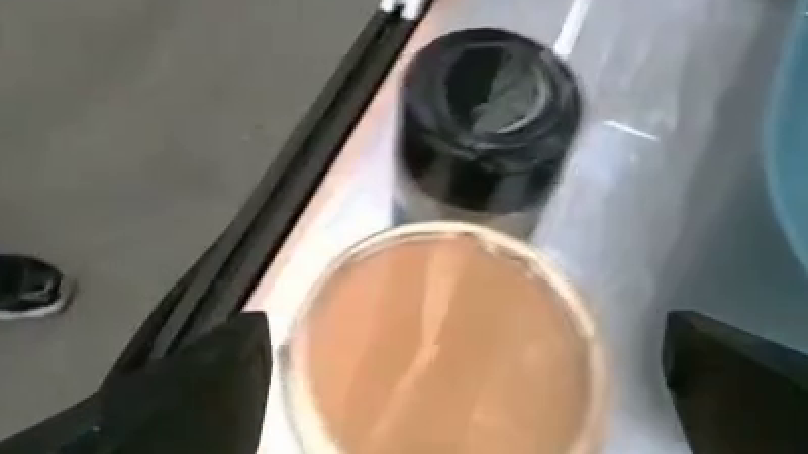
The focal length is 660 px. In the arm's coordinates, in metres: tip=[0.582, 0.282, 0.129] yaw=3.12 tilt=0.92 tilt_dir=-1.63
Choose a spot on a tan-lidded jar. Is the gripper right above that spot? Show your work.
Tan-lidded jar: at (445, 374)
Spot straight below the gripper: (462, 378)
Gap right in the picture ≈ -0.003 m
Gap up in the picture ≈ 0.001 m
Picture right, in the arm's axes = (cos(yaw), sin(yaw)) = (cos(3.12), sin(3.12)) = (-1.000, 0.022)
Picture up, in the arm's axes = (-sin(yaw), cos(yaw)) = (-0.022, -1.000)
Move = gap right * picture right + gap up * picture up = -0.003 * (-1.000, 0.022) + 0.001 * (-0.022, -1.000) = (0.003, -0.001) m
Goal = tip + move = (0.582, 0.282) + (0.003, -0.001) = (0.585, 0.281) m
Distance to move = sqrt(0.003^2 + (-0.001)^2) = 0.003 m
Lined up (within 0.02 m)? 0.003 < 0.02, so yes
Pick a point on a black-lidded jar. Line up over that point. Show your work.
Black-lidded jar: at (485, 120)
Spot straight below the gripper: (462, 378)
Gap right in the picture ≈ 0.007 m
Gap up in the picture ≈ 0.057 m
Picture right, in the arm's axes = (cos(yaw), sin(yaw)) = (cos(3.12), sin(3.12)) = (-1.000, 0.022)
Picture up, in the arm's axes = (-sin(yaw), cos(yaw)) = (-0.022, -1.000)
Move = gap right * picture right + gap up * picture up = 0.007 * (-1.000, 0.022) + 0.057 * (-0.022, -1.000) = (-0.008, -0.057) m
Goal = tip + move = (0.582, 0.282) + (-0.008, -0.057) = (0.574, 0.225) m
Distance to move = sqrt((-0.008)^2 + (-0.057)^2) = 0.058 m
Lined up to begin with (within 0.02 m)? 0.058 >= 0.02, so no
